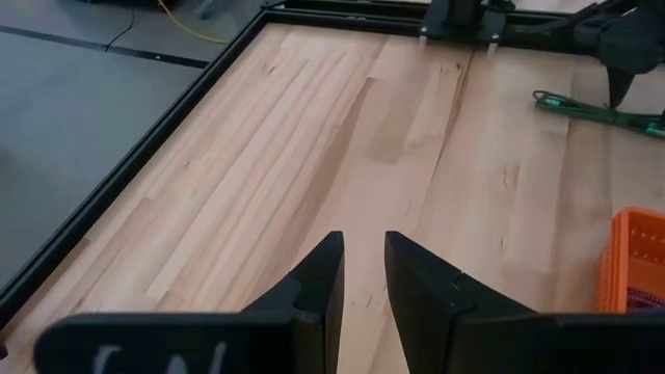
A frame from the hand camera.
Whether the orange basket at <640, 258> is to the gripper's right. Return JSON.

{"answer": true}

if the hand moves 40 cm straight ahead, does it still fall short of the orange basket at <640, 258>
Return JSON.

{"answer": false}

